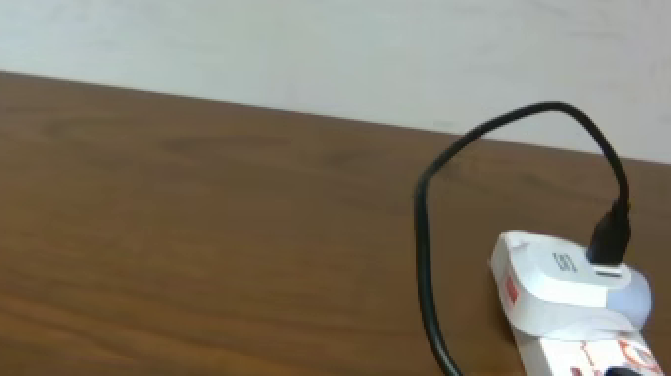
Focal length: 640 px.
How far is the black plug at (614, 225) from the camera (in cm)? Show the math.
Real size ≈ 3.4 cm
Edges: (601, 265), (622, 203)
Size in the image = √((622 - 601)² + (265 - 203)²) = 65 px
Depth = focal length · real size / size in the image = 640 · 3.4 / 65 = 33.5 cm
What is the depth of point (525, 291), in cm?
33.0
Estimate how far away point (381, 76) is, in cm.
59.9
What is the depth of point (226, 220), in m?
0.45
